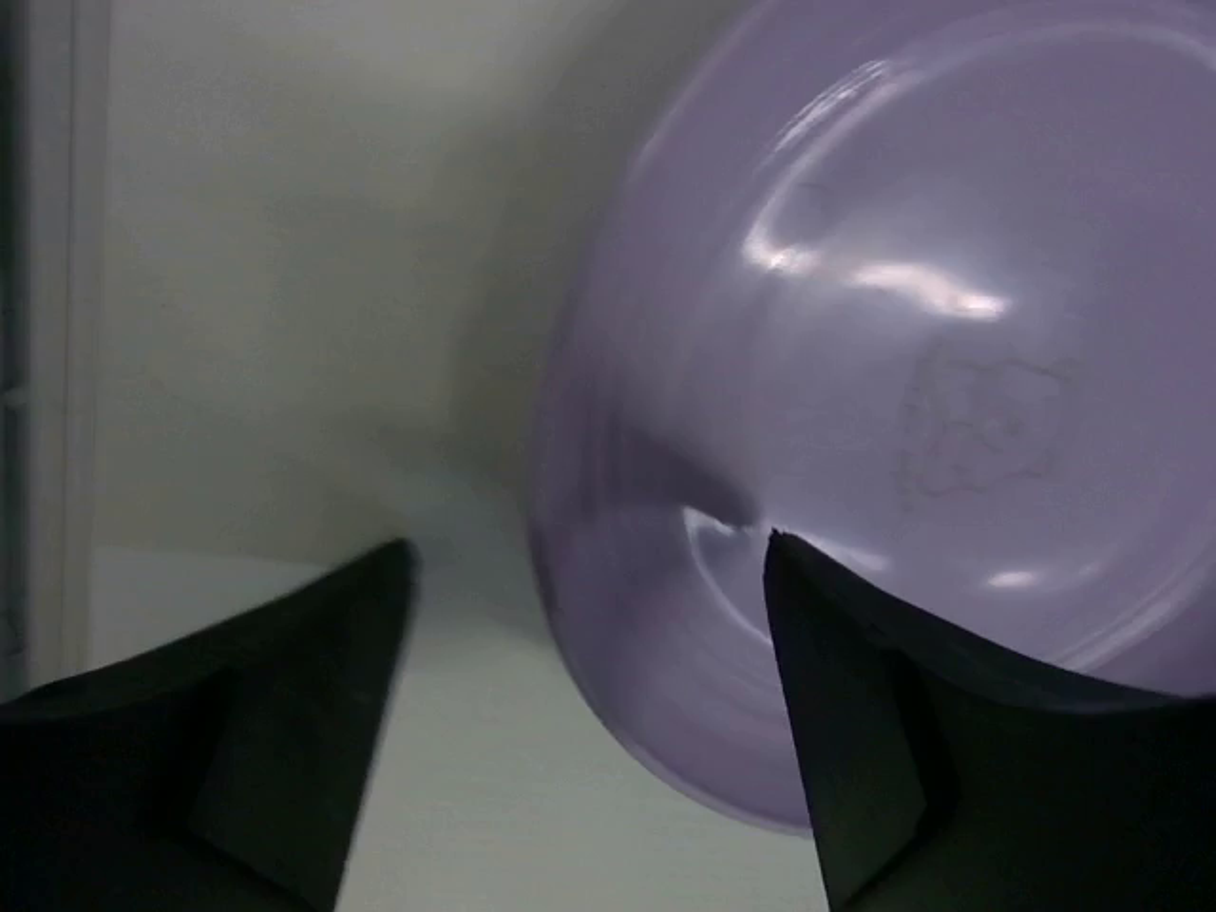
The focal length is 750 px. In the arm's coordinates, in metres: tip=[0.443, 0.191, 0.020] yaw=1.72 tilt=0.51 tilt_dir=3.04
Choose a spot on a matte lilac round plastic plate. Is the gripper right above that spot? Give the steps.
Matte lilac round plastic plate: at (912, 380)
Going straight down, the gripper lands at: (581, 549)
Gap right in the picture ≈ 0.066 m
Gap up in the picture ≈ 0.033 m
Picture right, in the arm's axes = (cos(yaw), sin(yaw)) = (cos(1.72), sin(1.72)) = (-0.149, 0.989)
Picture up, in the arm's axes = (-sin(yaw), cos(yaw)) = (-0.989, -0.149)
Move = gap right × picture right + gap up × picture up = 0.066 × (-0.149, 0.989) + 0.033 × (-0.989, -0.149) = (-0.042, 0.060) m
Goal = tip + move = (0.443, 0.191) + (-0.042, 0.060) = (0.401, 0.251) m
Length of the move = √((-0.042)² + 0.060²) = 0.073 m
Lined up (within 0.02 m)? 0.073 ≥ 0.02, so no
